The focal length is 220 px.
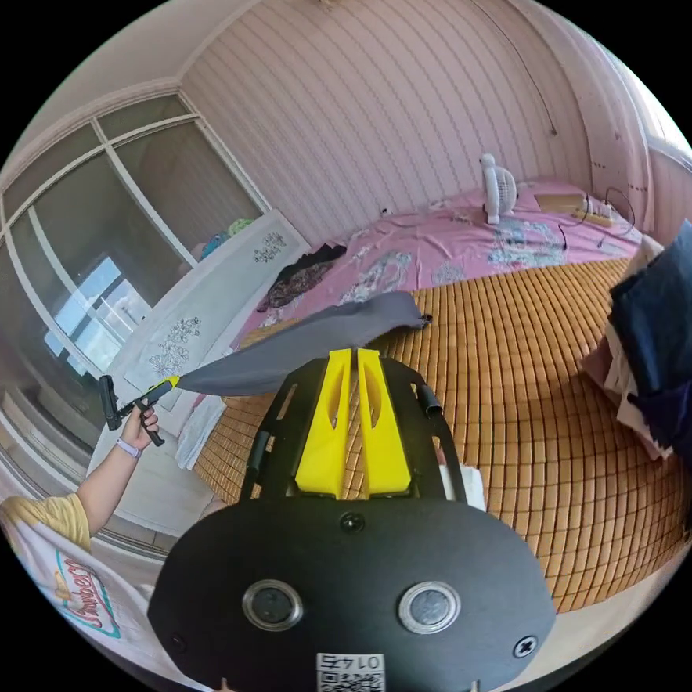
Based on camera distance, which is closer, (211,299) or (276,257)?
(211,299)

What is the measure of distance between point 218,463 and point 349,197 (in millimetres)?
1908

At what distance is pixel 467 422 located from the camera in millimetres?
347

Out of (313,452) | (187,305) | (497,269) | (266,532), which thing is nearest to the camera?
(266,532)

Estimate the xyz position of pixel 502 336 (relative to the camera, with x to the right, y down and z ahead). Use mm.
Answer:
(352, -22, 418)

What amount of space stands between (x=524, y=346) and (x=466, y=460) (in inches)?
10.71

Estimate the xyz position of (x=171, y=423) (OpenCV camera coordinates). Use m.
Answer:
(-0.960, 0.414, 0.935)

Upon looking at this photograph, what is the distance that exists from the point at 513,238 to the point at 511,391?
0.645 m

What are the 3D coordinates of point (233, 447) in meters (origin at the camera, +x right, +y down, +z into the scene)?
(-0.382, 0.339, 0.638)

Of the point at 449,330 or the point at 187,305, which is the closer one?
the point at 449,330

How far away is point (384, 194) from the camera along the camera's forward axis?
1.450 metres

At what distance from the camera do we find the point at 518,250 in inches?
22.19

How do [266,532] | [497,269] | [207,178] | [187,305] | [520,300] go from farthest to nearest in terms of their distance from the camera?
[207,178] > [187,305] > [497,269] > [520,300] > [266,532]

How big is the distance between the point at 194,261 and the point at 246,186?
937 millimetres

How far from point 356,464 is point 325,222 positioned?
191.7cm

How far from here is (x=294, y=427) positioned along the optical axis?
7.4 cm

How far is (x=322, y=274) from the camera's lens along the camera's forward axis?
1263mm

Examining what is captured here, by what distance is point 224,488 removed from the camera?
532 mm

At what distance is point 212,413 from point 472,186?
2096mm

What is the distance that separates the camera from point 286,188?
159.1 centimetres

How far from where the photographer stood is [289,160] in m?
1.390

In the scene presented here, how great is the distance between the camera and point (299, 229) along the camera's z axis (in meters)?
1.880

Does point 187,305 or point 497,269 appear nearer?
point 497,269
